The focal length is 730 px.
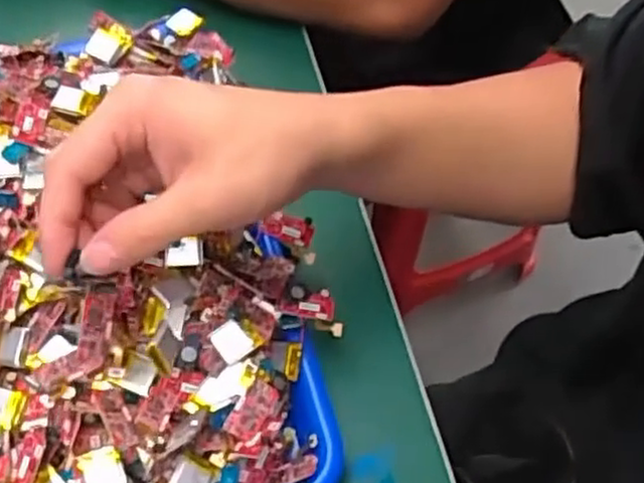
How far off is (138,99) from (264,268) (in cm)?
12.0

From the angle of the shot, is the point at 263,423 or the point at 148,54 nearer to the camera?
the point at 263,423

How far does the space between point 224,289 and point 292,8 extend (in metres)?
0.249

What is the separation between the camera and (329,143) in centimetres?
31.4

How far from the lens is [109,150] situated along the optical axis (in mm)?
290

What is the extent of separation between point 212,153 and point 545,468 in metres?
0.318

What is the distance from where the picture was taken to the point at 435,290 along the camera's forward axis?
1114mm

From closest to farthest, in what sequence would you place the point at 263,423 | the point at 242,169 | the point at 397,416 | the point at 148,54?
the point at 242,169 < the point at 263,423 < the point at 397,416 < the point at 148,54

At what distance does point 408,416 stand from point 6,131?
0.260 metres

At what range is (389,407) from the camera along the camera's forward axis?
0.389 meters

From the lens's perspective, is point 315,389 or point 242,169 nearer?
point 242,169

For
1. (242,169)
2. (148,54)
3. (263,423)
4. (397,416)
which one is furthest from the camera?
(148,54)

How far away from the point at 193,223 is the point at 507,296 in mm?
922

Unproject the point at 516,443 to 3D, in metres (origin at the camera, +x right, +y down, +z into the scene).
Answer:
(0.136, 0.143, 0.520)

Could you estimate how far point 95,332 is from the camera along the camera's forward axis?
0.308m

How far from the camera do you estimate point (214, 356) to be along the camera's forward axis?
0.355m

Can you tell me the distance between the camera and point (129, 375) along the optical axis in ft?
1.072

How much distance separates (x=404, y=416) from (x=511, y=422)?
17.2 centimetres

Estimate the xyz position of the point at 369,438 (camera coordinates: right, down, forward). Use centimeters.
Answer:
(2.4, 10.4, 38.2)

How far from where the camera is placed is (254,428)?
12.92 inches

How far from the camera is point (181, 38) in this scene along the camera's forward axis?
1.537 ft

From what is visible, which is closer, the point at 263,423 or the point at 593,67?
the point at 263,423
